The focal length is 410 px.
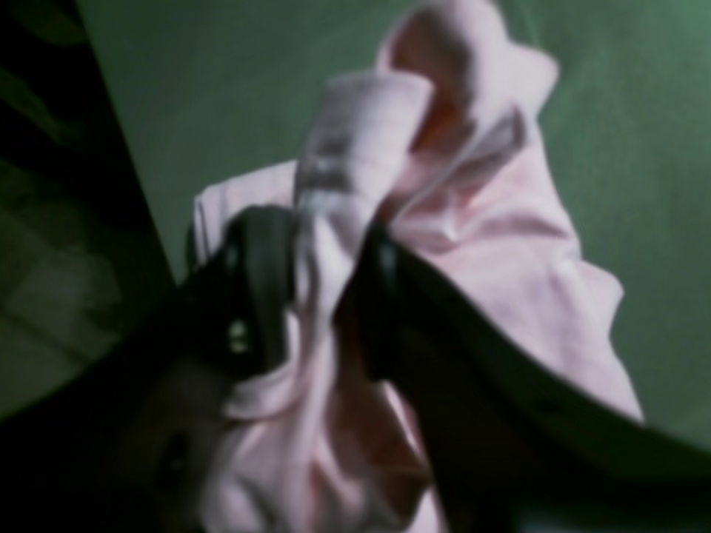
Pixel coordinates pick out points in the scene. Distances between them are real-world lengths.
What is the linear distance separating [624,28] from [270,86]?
16.1 centimetres

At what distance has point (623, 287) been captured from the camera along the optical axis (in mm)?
186

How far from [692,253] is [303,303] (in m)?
0.181

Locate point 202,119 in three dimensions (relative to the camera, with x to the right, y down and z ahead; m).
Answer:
(-0.075, -0.072, 0.192)

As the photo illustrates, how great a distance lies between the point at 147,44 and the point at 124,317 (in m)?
1.015

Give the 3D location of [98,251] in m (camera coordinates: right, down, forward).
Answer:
(-0.706, -0.042, 1.053)

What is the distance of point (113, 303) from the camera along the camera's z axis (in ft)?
3.410

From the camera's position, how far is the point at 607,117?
18.8 cm

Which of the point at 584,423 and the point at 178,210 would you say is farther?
the point at 178,210

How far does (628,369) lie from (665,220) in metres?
0.067

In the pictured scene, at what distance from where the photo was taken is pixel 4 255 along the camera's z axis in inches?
41.64

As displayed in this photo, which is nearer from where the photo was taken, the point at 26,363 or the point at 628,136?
the point at 628,136

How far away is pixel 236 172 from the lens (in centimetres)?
18.8

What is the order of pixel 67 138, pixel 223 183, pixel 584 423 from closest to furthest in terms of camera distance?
pixel 584 423 < pixel 223 183 < pixel 67 138

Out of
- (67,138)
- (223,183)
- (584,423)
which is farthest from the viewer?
(67,138)

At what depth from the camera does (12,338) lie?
1038 millimetres

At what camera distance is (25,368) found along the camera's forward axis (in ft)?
3.385

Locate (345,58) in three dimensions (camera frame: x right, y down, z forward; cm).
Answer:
(-0.5, -9.7, 19.0)

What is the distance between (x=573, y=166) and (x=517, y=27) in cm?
6.9

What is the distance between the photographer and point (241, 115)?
19.1 centimetres

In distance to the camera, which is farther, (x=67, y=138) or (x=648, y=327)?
(x=67, y=138)

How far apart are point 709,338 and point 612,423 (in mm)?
173

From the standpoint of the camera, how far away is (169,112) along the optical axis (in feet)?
0.632
